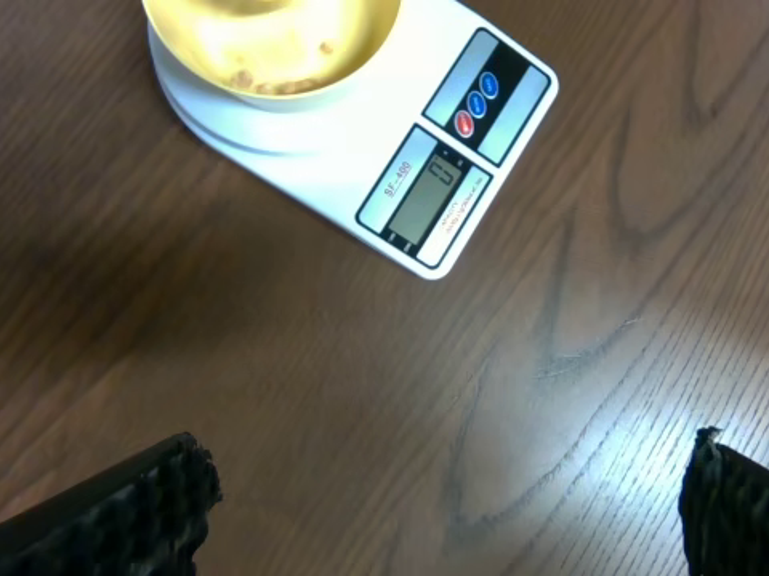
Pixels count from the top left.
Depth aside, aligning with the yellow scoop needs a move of 4 inches left and 3 inches up.
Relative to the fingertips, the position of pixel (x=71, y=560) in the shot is lower.
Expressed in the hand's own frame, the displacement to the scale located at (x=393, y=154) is 1 inch left, 0 inches up and 9 inches forward.
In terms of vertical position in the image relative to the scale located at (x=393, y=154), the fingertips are further down.
